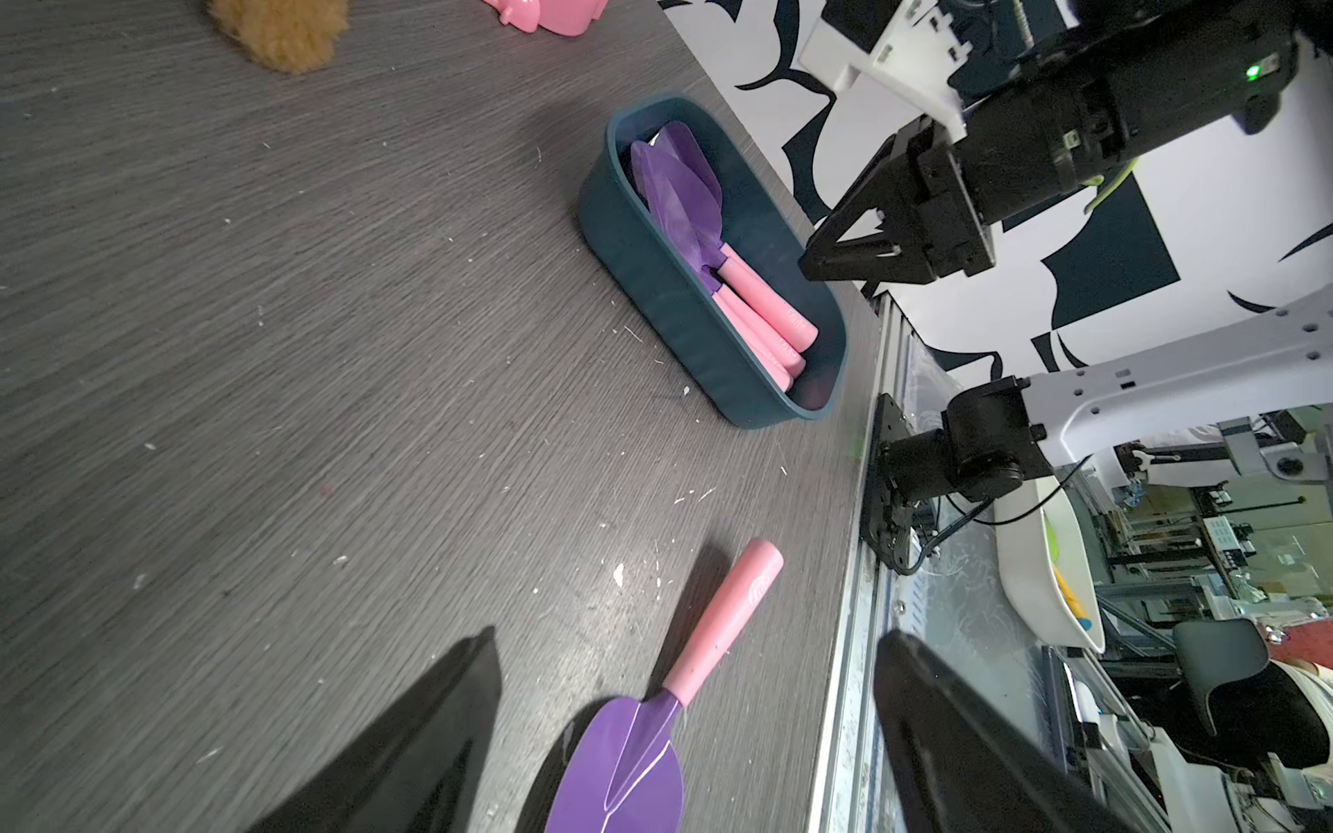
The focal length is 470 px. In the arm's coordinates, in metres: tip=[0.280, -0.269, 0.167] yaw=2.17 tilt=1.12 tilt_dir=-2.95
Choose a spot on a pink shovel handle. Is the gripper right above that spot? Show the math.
Pink shovel handle: pixel (757, 568)
Spot straight below the gripper: (455, 672)
Offset right in the image: about 0.157 m
Offset up in the image: about 0.054 m
Image right, in the arm's axes = (cos(yaw), sin(yaw)) = (cos(2.17), sin(2.17)) = (-0.564, 0.826)
Image up, in the arm's axes = (-sin(yaw), cos(yaw)) = (-0.826, -0.564)
Move = offset right * image right + offset up * image up = 0.157 * (-0.564, 0.826) + 0.054 * (-0.826, -0.564) = (-0.133, 0.099) m
Goal = tip + move = (0.280, -0.269) + (-0.133, 0.099) = (0.147, -0.170) m
Length of the move = sqrt((-0.133)^2 + 0.099^2) = 0.166 m
Lined up (within 0.02 m)? 0.166 >= 0.02, so no
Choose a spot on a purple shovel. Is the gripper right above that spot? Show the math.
Purple shovel: pixel (622, 785)
Spot straight below the gripper: (455, 672)
Offset right in the image: about 0.087 m
Offset up in the image: about -0.043 m
Image right, in the arm's axes = (cos(yaw), sin(yaw)) = (cos(2.17), sin(2.17)) = (-0.564, 0.826)
Image up, in the arm's axes = (-sin(yaw), cos(yaw)) = (-0.826, -0.564)
Move = offset right * image right + offset up * image up = 0.087 * (-0.564, 0.826) + (-0.043) * (-0.826, -0.564) = (-0.014, 0.096) m
Goal = tip + move = (0.280, -0.269) + (-0.014, 0.096) = (0.266, -0.173) m
Length of the move = sqrt((-0.014)^2 + 0.096^2) = 0.097 m
Lined up (within 0.02 m)? 0.097 >= 0.02, so no
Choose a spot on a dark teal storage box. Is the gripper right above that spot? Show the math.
Dark teal storage box: pixel (627, 241)
Spot straight below the gripper: (455, 672)
Offset right in the image: about 0.045 m
Offset up in the image: about 0.232 m
Image right, in the arm's axes = (cos(yaw), sin(yaw)) = (cos(2.17), sin(2.17)) = (-0.564, 0.826)
Image up, in the arm's axes = (-sin(yaw), cos(yaw)) = (-0.826, -0.564)
Move = offset right * image right + offset up * image up = 0.045 * (-0.564, 0.826) + 0.232 * (-0.826, -0.564) = (-0.217, -0.094) m
Goal = tip + move = (0.280, -0.269) + (-0.217, -0.094) = (0.063, -0.363) m
Length of the move = sqrt((-0.217)^2 + (-0.094)^2) = 0.236 m
Lined up (within 0.02 m)? 0.236 >= 0.02, so no
